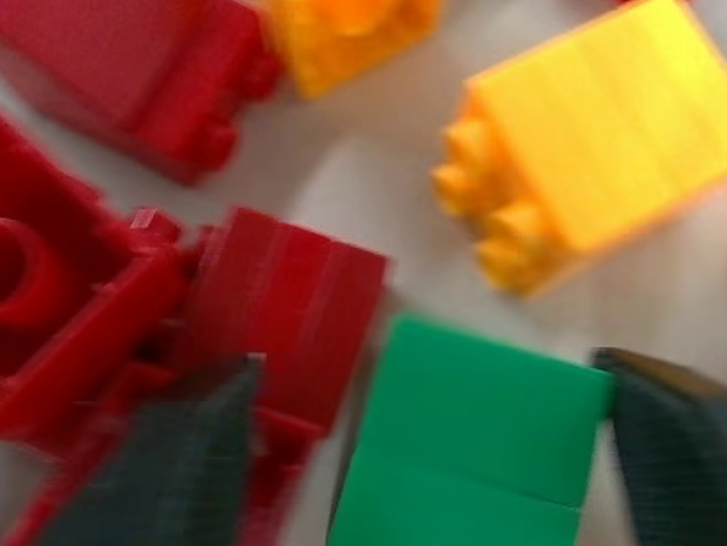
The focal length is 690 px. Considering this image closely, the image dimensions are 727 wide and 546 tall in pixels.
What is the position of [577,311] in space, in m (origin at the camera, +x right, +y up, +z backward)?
(0.039, -0.007, -0.122)

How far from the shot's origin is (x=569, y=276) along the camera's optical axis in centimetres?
12.2

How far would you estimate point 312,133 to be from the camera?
0.421 ft

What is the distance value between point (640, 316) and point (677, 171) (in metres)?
0.03

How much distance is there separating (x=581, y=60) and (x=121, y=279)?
2.86 inches

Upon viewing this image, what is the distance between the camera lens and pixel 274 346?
106 millimetres

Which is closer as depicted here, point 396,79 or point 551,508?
point 551,508

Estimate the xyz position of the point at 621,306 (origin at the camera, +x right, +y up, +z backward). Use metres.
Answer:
(0.047, -0.006, -0.122)

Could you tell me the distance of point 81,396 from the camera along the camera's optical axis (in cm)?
9.9

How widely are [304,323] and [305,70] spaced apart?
0.145 feet

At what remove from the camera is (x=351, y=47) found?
0.12m

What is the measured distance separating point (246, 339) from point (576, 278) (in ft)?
0.20

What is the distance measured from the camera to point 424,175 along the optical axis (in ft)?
0.42

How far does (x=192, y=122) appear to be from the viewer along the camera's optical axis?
113 mm

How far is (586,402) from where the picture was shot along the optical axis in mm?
93

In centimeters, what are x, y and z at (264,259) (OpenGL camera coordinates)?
(-1.5, 0.2, -10.8)

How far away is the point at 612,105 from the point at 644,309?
4.0 cm

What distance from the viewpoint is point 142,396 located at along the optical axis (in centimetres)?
9.8

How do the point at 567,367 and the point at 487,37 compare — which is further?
the point at 487,37
